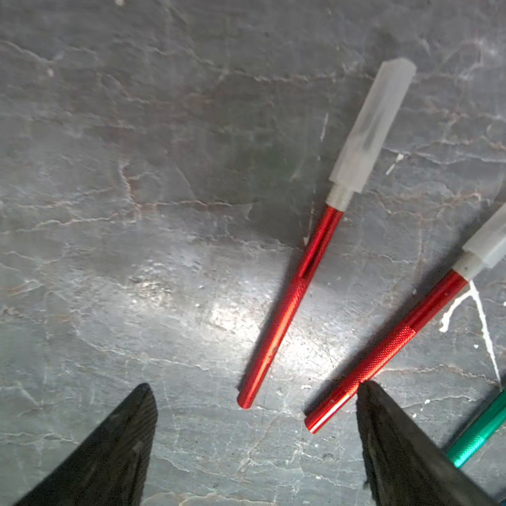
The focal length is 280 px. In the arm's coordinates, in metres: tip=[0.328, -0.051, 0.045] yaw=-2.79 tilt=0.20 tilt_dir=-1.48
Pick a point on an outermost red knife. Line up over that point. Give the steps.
Outermost red knife: pixel (291, 302)
Where the gripper would land: (253, 341)
Error right in the image: about 0.015 m
Error up in the image: about 0.021 m
Image right, in the arm's axes = (cos(yaw), sin(yaw)) = (cos(-2.79), sin(-2.79)) = (-0.939, -0.344)
Image up, in the arm's axes = (-sin(yaw), cos(yaw)) = (0.344, -0.939)
Move = error right * image right + error up * image up = 0.015 * (-0.939, -0.344) + 0.021 * (0.344, -0.939) = (-0.007, -0.025) m
Target = tip + move = (0.328, -0.051) + (-0.007, -0.025) = (0.321, -0.076) m
Length of the move = sqrt((-0.007)^2 + (-0.025)^2) = 0.026 m
Lined up to begin with (within 0.02 m)? 0.026 >= 0.02, so no
